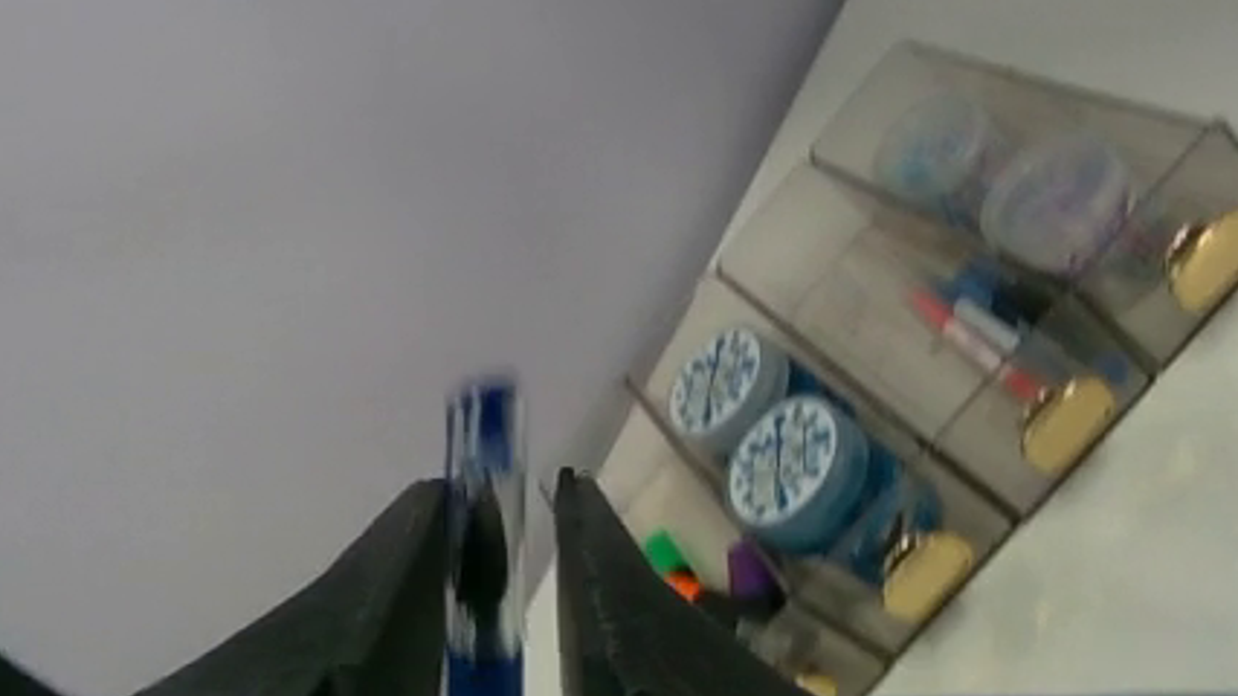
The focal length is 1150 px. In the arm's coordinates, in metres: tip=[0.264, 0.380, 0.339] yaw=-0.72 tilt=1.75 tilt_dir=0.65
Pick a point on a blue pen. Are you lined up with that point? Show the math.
Blue pen: pixel (488, 598)
Spot straight below the gripper: (502, 506)
Offset right in the picture: about -0.006 m
Offset up in the picture: about -0.010 m
Picture right, in the arm's axes = (cos(yaw), sin(yaw)) = (cos(-0.72), sin(-0.72)) = (0.752, -0.659)
Picture up, in the arm's axes = (-sin(yaw), cos(yaw)) = (0.659, 0.752)
Move = offset right * picture right + offset up * picture up = -0.006 * (0.752, -0.659) + (-0.010) * (0.659, 0.752) = (-0.011, -0.004) m
New position = tip + move = (0.264, 0.380) + (-0.011, -0.004) = (0.253, 0.376) m
Length of the move = sqrt((-0.011)^2 + (-0.004)^2) = 0.012 m
Lined up (within 0.02 m)? 0.012 < 0.02, so yes
